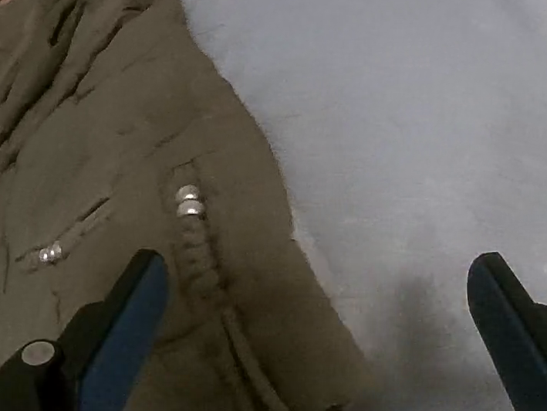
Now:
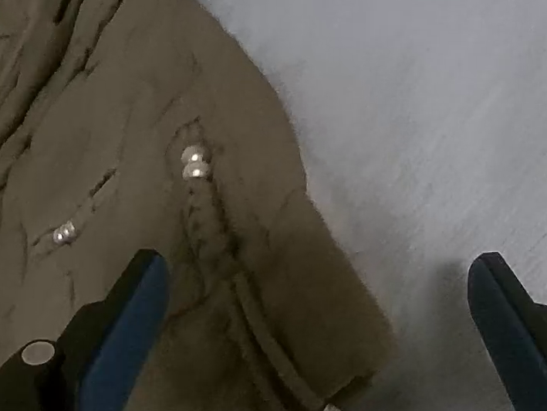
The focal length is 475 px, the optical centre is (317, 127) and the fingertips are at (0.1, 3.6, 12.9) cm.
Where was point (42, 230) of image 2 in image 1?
[26, 248]
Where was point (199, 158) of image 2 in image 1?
[193, 197]
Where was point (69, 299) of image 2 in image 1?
[55, 316]
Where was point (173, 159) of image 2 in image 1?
[168, 195]
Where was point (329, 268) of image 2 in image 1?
[312, 307]
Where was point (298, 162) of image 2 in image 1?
[287, 208]
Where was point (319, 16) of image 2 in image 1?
[311, 69]
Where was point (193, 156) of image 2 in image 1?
[187, 195]
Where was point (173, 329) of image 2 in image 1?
[162, 353]
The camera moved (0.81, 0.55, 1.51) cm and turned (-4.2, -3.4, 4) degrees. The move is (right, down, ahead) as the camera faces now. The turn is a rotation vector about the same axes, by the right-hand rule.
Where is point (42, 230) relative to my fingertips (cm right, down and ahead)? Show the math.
Match in image 1: (26, 248)
Lens distortion: too large to triangulate
Depth by eye ≈ 27.4 cm
Right of the camera ≈ -18.5 cm
Down from the camera ≈ 6.9 cm
Offset = (right, down, depth) - fingertips = (-18.5, 6.9, 27.4) - (0.1, 3.6, 12.9) = (-18.6, 3.3, 14.5) cm
Would closing now pinch that exact spot? no
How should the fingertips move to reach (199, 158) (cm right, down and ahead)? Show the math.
Match in image 1: (193, 197)
Lens distortion: small
Corrected for the turn = (193, 197) rotated by (4.2, 3.4, -4) degrees = (227, 168)
Parallax in x = 227 - 199 = 28 px
Pixels from centre = 227 - 317 = -90 px
Depth = (focal length * move right - pixels from centre * move ahead) / parallax = (475 * 0.81 - (-90) * 1.51) / 28 = (384.75 - (-135.9)) / 28 = 520.65 / 28 = 18.6 cm
Right of the camera ≈ -4.8 cm
Down from the camera ≈ 1.2 cm
Offset = (right, down, depth) - fingertips = (-4.8, 1.2, 18.6) - (0.1, 3.6, 12.9) = (-4.9, -2.4, 5.7) cm
Would closing now pinch that exact spot? no
